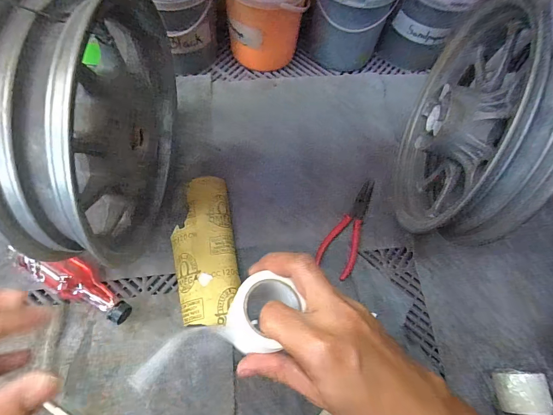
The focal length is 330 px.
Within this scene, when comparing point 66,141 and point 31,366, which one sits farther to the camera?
point 31,366

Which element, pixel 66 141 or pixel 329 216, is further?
pixel 329 216

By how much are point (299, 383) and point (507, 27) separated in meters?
0.537

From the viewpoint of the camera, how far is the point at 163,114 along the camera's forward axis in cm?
54.6

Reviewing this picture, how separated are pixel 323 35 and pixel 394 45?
155mm

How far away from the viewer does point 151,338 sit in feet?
1.579

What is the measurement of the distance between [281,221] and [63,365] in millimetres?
380

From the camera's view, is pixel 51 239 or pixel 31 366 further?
pixel 31 366

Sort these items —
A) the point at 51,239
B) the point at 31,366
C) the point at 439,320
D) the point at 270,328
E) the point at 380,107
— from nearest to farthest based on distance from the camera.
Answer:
1. the point at 270,328
2. the point at 51,239
3. the point at 31,366
4. the point at 439,320
5. the point at 380,107

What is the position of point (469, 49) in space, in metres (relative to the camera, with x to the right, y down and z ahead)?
(0.308, -0.252, 0.522)

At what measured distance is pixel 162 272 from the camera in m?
0.527

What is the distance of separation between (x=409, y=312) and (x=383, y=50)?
1.828 feet

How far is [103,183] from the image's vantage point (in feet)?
1.202

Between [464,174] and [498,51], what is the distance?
205mm

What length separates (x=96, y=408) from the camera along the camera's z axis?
44.1cm

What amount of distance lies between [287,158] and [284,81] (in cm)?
18.9

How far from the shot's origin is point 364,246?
56.9 cm

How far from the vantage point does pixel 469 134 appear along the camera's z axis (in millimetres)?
446

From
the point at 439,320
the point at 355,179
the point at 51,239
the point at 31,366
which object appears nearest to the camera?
the point at 51,239

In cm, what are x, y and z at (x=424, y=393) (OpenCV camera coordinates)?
(9.8, 12.4, 21.8)

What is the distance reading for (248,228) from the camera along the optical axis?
55.4cm

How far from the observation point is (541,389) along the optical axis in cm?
44.8

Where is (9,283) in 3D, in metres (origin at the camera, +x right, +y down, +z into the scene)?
(-0.396, 0.113, 0.486)
